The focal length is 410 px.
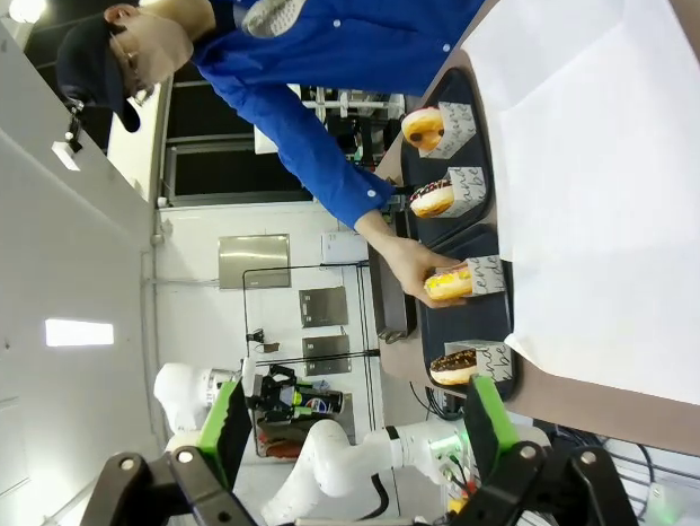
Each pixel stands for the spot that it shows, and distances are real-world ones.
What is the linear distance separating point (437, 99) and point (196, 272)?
3367 mm

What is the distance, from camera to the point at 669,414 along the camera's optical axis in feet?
0.874

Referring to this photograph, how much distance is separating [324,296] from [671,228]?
3.454 meters

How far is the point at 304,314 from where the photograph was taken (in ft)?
11.881

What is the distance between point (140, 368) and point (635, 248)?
3547mm

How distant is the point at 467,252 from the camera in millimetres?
650

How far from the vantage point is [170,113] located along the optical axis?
3.725m

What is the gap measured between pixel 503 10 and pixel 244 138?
3.772m

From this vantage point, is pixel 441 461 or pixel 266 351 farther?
pixel 266 351

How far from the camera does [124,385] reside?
9.120 feet

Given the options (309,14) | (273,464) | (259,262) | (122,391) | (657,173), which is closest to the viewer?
(657,173)

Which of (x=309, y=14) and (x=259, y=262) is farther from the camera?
(x=259, y=262)

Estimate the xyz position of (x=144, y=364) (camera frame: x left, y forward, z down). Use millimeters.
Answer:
(1783, 3166, 871)

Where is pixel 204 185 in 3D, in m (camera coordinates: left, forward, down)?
(1.416, 3.766, -0.758)

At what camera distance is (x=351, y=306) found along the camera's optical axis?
370.3 cm

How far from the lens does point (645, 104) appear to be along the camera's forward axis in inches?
10.81

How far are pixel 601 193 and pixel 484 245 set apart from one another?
0.259 meters

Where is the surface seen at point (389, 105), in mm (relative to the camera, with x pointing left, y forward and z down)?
(-290, 2834, -1153)

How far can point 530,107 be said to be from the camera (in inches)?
17.06

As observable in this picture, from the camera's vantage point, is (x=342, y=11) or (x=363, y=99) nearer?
(x=342, y=11)

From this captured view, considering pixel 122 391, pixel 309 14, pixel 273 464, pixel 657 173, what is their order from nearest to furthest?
pixel 657 173 → pixel 309 14 → pixel 122 391 → pixel 273 464

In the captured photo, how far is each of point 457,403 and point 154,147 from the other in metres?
3.519

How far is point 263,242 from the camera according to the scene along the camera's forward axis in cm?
379.8
